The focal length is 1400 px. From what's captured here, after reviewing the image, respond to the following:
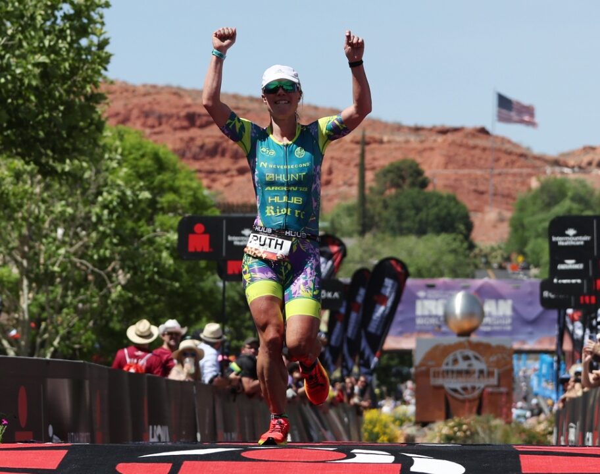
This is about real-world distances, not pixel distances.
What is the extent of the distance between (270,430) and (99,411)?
297 cm

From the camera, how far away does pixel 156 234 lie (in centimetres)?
4056

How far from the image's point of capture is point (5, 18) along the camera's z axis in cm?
2120

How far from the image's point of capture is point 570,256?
73.3ft

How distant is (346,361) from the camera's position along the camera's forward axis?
36.2 m

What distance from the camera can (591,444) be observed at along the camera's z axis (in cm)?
1405

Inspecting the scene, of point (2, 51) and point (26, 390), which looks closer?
point (26, 390)

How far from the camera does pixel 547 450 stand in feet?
20.8

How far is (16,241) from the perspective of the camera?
39406mm

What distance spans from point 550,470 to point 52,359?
4667mm

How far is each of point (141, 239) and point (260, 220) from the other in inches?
1234

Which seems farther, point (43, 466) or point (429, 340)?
point (429, 340)

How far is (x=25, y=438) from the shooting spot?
29.1 ft

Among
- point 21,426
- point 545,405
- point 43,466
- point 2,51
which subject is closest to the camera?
point 43,466

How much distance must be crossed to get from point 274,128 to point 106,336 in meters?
39.3

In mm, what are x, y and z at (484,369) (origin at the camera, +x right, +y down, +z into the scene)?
(5832, 4189, 44375)

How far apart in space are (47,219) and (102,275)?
218 centimetres

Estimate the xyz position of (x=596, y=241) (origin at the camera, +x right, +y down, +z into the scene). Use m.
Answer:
(4.55, 0.07, 21.55)

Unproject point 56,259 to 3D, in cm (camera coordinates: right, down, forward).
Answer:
(-678, 63, 3903)

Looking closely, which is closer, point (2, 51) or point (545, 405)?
point (2, 51)

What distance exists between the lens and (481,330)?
77312 millimetres

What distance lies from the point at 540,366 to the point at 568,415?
1866 inches

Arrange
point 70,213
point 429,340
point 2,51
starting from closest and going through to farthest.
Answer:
point 2,51 < point 70,213 < point 429,340
